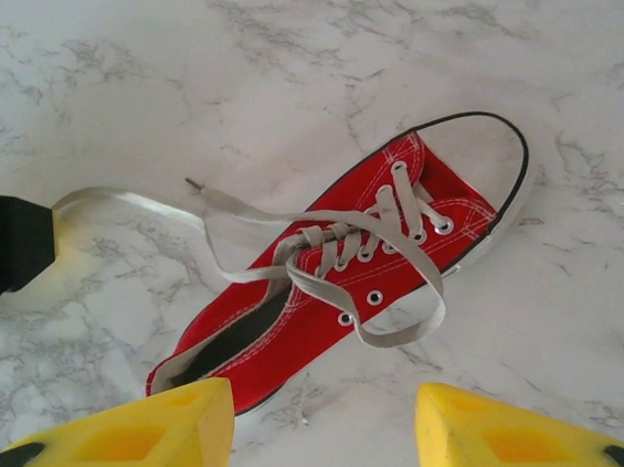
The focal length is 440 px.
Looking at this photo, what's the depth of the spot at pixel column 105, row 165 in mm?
340 millimeters
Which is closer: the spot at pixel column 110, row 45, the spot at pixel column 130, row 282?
the spot at pixel column 130, row 282
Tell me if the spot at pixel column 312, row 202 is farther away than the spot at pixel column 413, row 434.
yes
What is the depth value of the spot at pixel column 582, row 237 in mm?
256 millimeters
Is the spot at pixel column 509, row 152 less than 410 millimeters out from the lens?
yes
